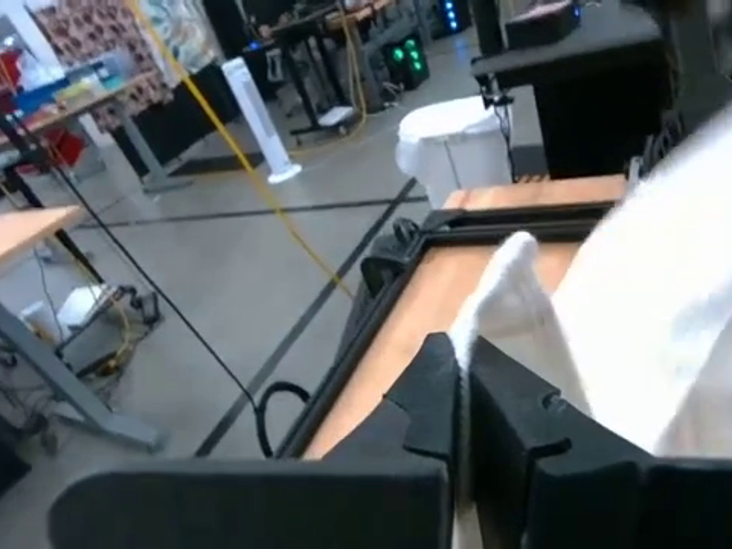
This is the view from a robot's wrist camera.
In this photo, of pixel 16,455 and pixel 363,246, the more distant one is pixel 363,246.
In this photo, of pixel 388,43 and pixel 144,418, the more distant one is pixel 388,43.
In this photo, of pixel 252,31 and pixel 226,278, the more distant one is pixel 252,31.
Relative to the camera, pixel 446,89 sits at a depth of 4.22 m.
